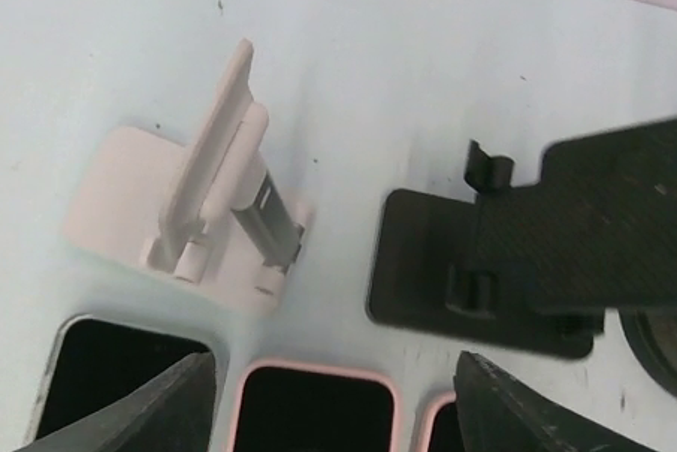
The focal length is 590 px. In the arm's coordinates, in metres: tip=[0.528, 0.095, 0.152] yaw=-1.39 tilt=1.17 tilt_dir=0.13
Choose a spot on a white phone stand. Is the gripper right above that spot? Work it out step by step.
White phone stand: pixel (193, 216)
Spot straight below the gripper: (310, 410)
Gap right in the image ≈ -0.041 m
Gap up in the image ≈ 0.051 m
Image right, in the arm's axes = (cos(yaw), sin(yaw)) = (cos(-1.39), sin(-1.39)) = (0.180, -0.984)
Image up, in the arm's axes = (-sin(yaw), cos(yaw)) = (0.984, 0.180)
Move = gap right × image right + gap up × image up = -0.041 × (0.180, -0.984) + 0.051 × (0.984, 0.180) = (0.043, 0.050) m
Goal = tip + move = (0.528, 0.095) + (0.043, 0.050) = (0.571, 0.145) m
Distance to move = √(0.043² + 0.050²) = 0.066 m
Lined up (within 0.02 m)? 0.066 ≥ 0.02, so no
